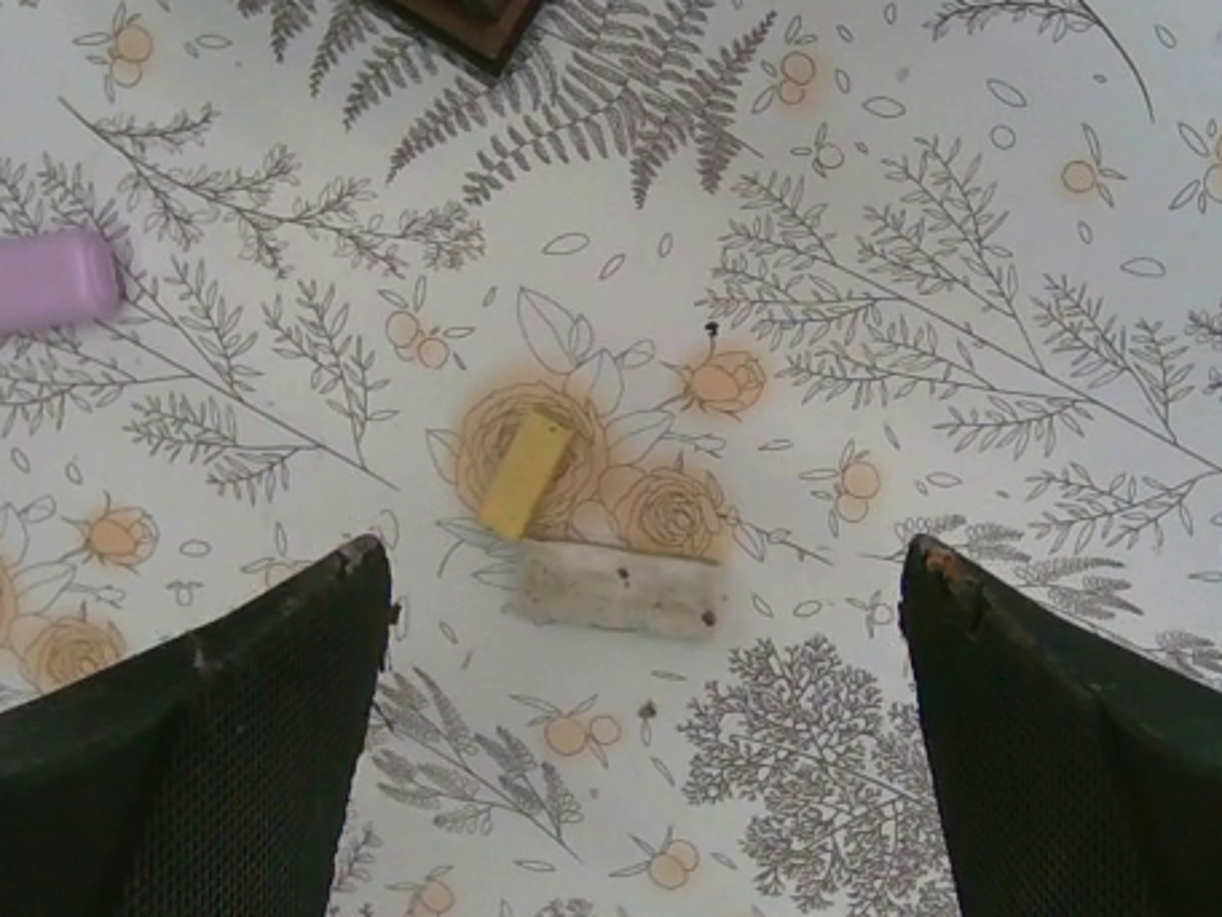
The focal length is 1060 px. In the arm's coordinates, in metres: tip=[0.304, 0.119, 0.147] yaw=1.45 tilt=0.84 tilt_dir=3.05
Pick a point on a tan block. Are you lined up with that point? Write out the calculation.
Tan block: pixel (612, 588)
Going straight down, the gripper lands at: (668, 478)
Gap right in the picture ≈ -0.014 m
Gap up in the picture ≈ -0.028 m
Picture right, in the arm's axes = (cos(yaw), sin(yaw)) = (cos(1.45), sin(1.45)) = (0.121, 0.993)
Picture up, in the arm's axes = (-sin(yaw), cos(yaw)) = (-0.993, 0.121)
Move = gap right × picture right + gap up × picture up = -0.014 × (0.121, 0.993) + (-0.028) × (-0.993, 0.121) = (0.026, -0.017) m
New position = tip + move = (0.304, 0.119) + (0.026, -0.017) = (0.330, 0.102) m
Distance to move = √(0.026² + (-0.017)²) = 0.031 m
Lined up (within 0.02 m)? 0.031 ≥ 0.02, so no
